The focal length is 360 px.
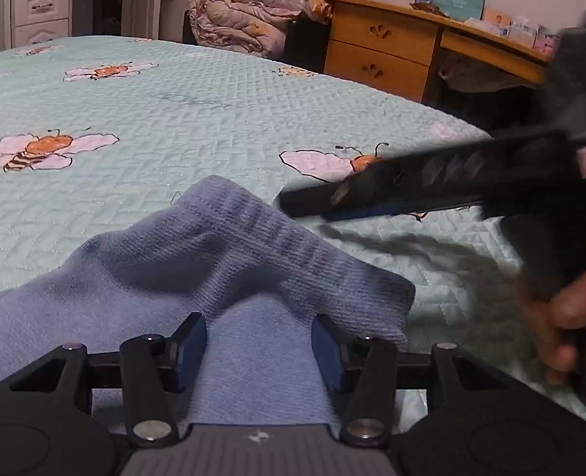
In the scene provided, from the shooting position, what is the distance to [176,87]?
507 millimetres

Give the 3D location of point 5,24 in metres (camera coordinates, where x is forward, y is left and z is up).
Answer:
(1.320, 1.631, 1.262)

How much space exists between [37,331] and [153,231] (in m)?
0.069

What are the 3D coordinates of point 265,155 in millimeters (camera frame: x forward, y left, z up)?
(333, 26, 77)

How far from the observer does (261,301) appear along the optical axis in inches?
6.54

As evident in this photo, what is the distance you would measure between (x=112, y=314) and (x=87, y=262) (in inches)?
1.14

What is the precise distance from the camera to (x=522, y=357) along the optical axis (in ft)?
0.566

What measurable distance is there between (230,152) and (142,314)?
0.215 meters

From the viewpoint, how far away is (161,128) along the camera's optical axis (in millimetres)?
357

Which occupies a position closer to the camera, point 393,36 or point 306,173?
point 306,173

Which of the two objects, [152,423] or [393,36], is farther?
[393,36]

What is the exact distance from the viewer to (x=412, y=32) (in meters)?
1.083

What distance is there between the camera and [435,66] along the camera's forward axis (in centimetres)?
112.8

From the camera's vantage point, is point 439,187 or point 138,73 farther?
point 138,73

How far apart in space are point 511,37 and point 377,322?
4.122ft

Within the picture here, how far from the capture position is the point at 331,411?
124 mm

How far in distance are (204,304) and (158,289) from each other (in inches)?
0.89

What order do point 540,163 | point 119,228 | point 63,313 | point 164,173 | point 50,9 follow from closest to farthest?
1. point 540,163
2. point 63,313
3. point 119,228
4. point 164,173
5. point 50,9

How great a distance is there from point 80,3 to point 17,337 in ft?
15.641

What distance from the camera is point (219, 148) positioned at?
1.091 feet

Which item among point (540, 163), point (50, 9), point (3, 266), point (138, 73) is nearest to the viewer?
point (540, 163)

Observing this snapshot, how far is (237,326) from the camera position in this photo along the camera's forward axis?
0.155 meters

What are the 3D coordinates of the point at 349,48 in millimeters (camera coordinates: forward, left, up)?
(1248, -229, 724)
